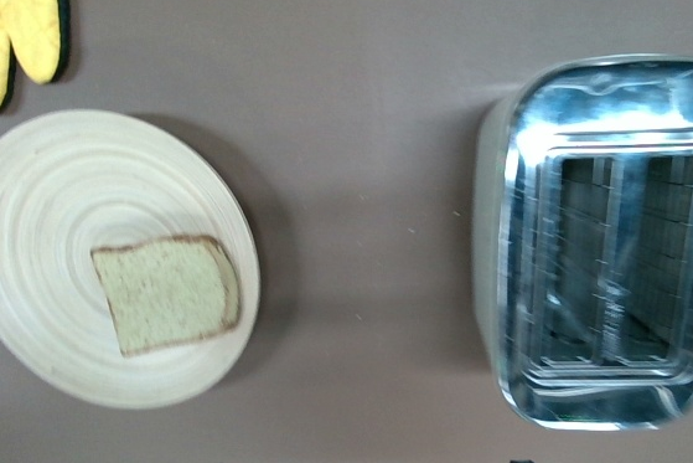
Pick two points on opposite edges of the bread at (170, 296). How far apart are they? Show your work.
Actual span ≈ 10.8 cm
Opposite edges: (158, 239), (180, 343)
Span in the image = √((180 − 158)² + (343 − 239)²) = 106 px
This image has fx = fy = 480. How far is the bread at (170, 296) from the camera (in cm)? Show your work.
Distance = focal length × actual span ÷ span in the image = 480 × 10.8 ÷ 106 = 48.9 cm
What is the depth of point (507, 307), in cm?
32.1
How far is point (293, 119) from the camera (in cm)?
46.5
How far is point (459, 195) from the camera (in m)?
0.477
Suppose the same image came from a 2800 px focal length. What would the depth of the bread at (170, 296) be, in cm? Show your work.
Distance = focal length × actual span ÷ span in the image = 2800 × 10.8 ÷ 106 = 285.3 cm
